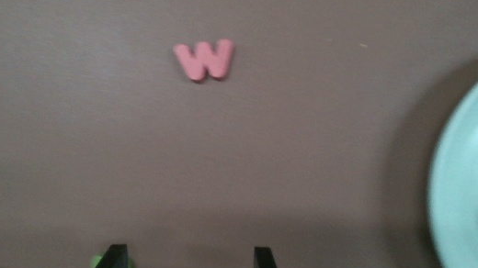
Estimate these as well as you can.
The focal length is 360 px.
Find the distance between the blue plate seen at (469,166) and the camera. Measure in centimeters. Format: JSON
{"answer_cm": 22.2}
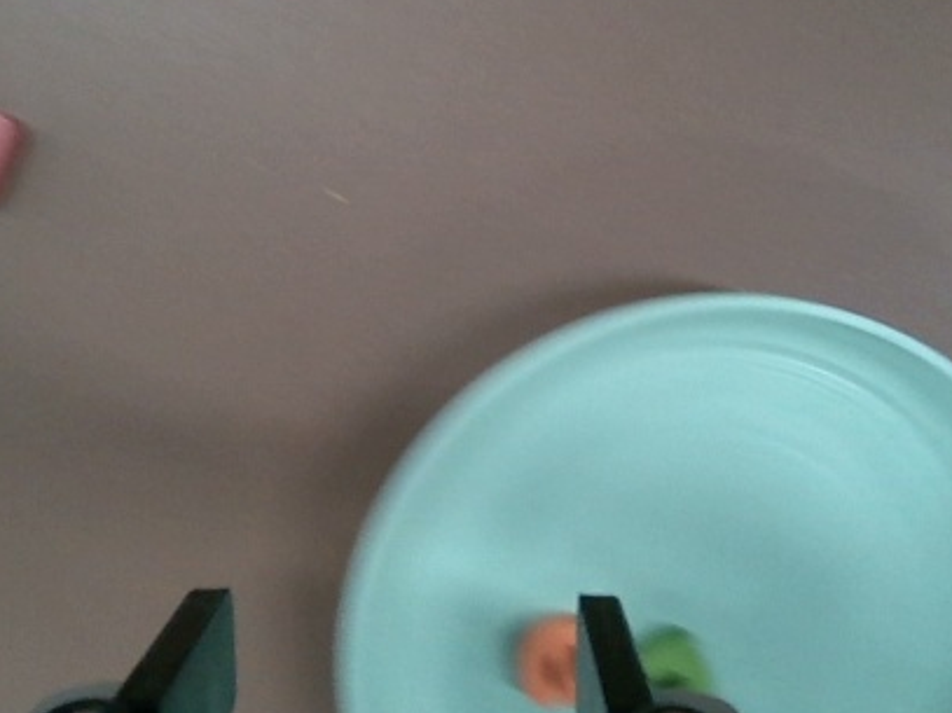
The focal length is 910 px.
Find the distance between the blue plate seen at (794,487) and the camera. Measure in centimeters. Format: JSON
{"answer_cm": 24.9}
